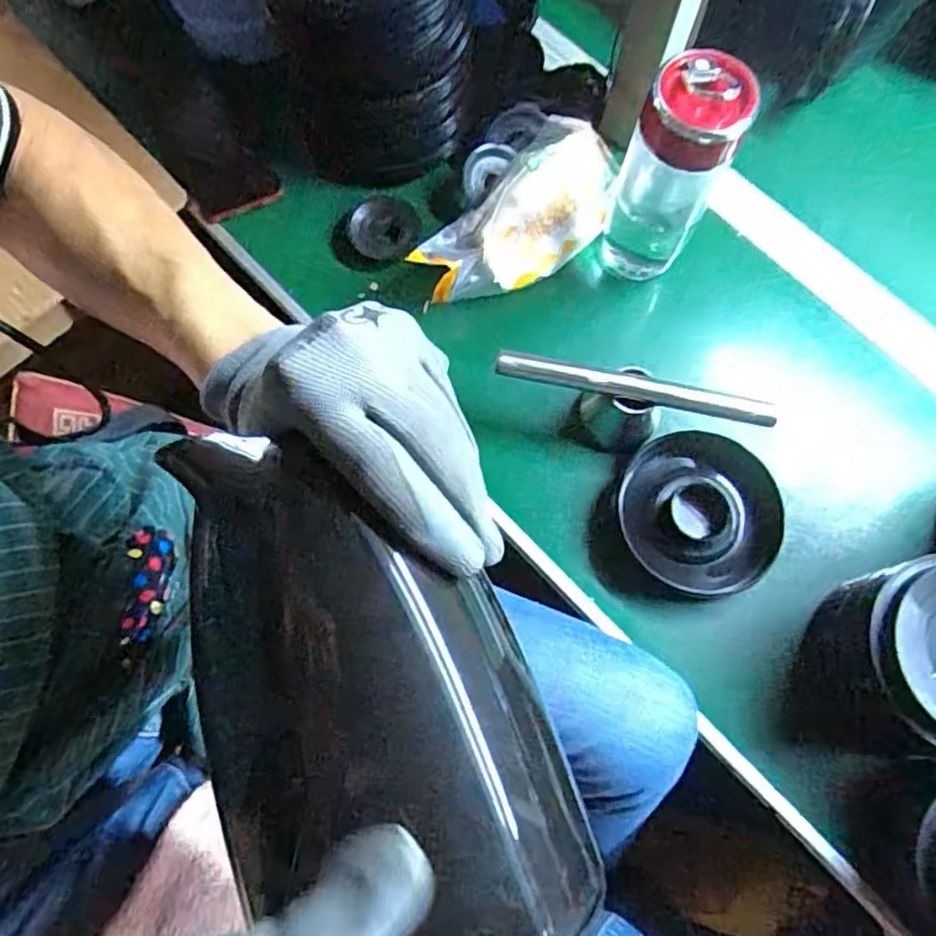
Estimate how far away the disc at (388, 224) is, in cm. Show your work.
Edge pixels: (345, 228), (422, 228)
Real size: about 6.5 cm
Size in pixels = 422 - 345 = 77 px
Focal length: about 670 px
Distance from the camera = focal length * real size / size in pixels = 670 * 6.5 / 77 = 56.6 cm
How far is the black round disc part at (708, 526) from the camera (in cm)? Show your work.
Edge pixels: (614, 510), (784, 510)
Real size: about 12.9 cm
Size in pixels = 784 - 614 = 170 px
Distance from the camera = focal length * real size / size in pixels = 670 * 12.9 / 170 = 50.8 cm
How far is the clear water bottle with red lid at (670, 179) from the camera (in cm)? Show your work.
Edge pixels: (727, 53), (615, 276)
Real size: about 18.9 cm
Size in pixels = sqrt((727 - 615)^2 + (276 - 53)^2) = 250 px
Distance from the camera = focal length * real size / size in pixels = 670 * 18.9 / 250 = 50.7 cm
